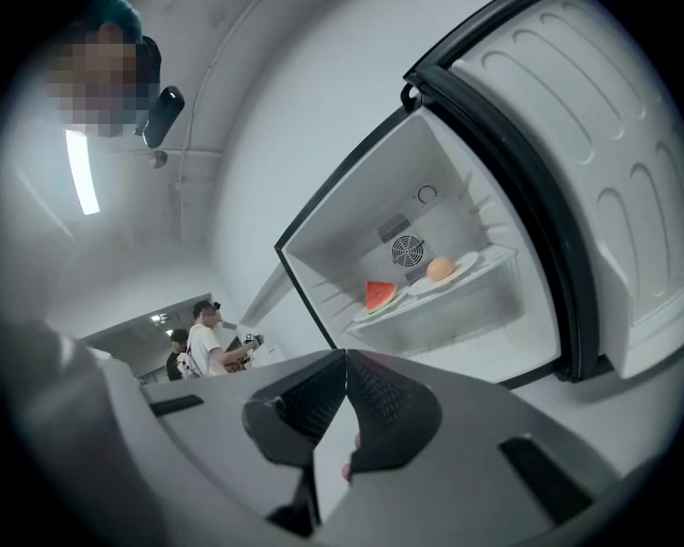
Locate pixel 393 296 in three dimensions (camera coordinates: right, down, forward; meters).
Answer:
(0.105, 0.055, 0.353)

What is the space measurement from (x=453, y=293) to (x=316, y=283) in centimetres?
34.3

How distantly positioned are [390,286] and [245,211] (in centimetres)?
137.7

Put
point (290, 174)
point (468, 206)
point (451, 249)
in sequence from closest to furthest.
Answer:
point (468, 206), point (451, 249), point (290, 174)

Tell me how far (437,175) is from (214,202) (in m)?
2.39

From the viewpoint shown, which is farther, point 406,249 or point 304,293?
point 406,249

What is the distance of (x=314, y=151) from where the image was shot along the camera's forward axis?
701mm

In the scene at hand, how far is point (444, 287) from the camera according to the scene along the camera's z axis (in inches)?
8.92

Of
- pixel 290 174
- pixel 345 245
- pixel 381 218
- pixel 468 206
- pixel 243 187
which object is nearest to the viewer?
pixel 468 206

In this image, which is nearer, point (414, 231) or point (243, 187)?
point (414, 231)

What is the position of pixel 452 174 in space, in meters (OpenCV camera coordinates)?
(0.188, -0.174, 0.232)

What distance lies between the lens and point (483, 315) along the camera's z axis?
1.079 ft

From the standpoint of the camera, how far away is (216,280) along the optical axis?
213.9cm

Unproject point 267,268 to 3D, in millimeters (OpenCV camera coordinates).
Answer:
(-614, -27, 1177)

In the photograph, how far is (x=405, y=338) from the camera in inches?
18.05

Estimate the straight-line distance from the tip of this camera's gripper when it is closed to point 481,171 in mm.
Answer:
243

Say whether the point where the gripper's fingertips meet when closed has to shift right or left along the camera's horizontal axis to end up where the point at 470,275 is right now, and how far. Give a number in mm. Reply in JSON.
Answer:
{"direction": "right", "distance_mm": 190}

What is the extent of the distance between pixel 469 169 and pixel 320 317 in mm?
367

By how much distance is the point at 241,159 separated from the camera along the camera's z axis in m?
1.09

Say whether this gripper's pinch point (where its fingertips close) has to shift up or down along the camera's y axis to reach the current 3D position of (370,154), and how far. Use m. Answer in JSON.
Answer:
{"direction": "up", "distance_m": 0.225}

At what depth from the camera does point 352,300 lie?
42.9 centimetres

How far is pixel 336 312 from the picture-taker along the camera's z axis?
0.37 m

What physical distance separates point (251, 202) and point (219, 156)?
1.00 m

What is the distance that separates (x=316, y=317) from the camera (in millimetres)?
345

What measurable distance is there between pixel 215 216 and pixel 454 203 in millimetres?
2406

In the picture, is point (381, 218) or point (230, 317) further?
point (230, 317)

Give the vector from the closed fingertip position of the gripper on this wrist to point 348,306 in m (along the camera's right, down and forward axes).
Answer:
(0.012, 0.034, 0.304)
